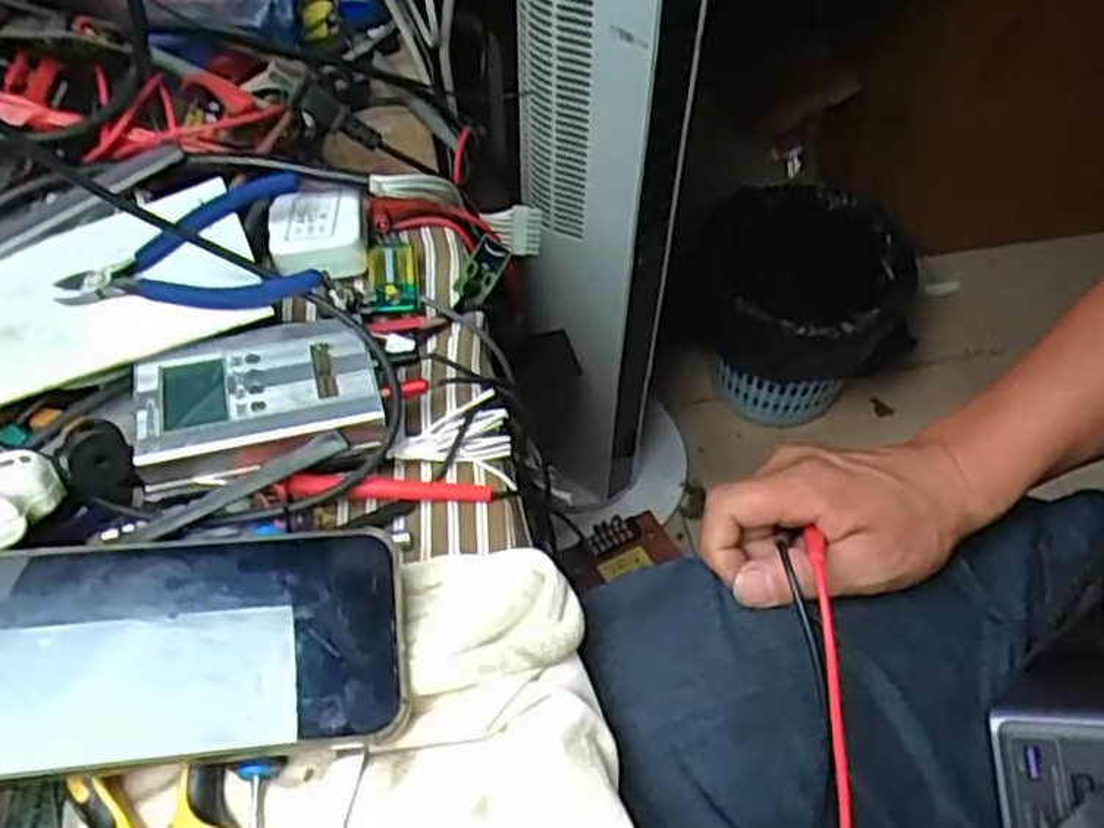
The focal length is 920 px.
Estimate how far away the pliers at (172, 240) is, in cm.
43.6
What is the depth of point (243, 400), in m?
0.400
